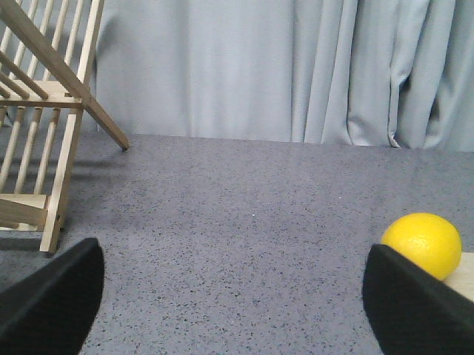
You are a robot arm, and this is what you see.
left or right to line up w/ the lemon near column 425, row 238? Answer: Right, as far as I can tell.
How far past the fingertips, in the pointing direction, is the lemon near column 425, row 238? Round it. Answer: About 0.19 metres.
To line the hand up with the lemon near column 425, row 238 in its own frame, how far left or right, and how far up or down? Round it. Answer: Move 0.18 metres to the right and 0.11 metres down.
